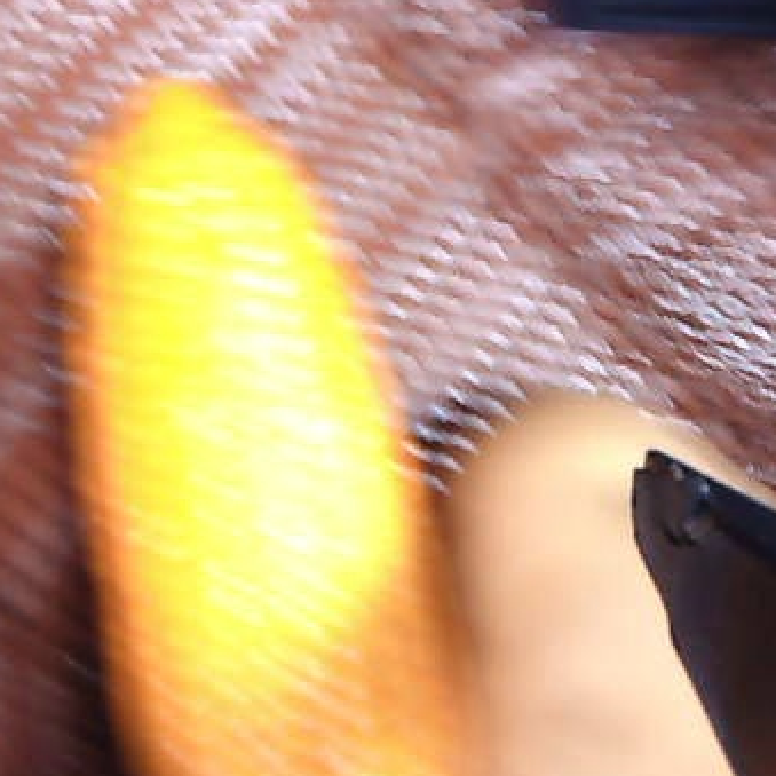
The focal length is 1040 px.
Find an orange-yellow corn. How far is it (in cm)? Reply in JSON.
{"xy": [257, 513], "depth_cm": 18.0}
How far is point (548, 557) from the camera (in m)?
0.101
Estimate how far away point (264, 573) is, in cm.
17.8
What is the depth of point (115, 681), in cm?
19.2
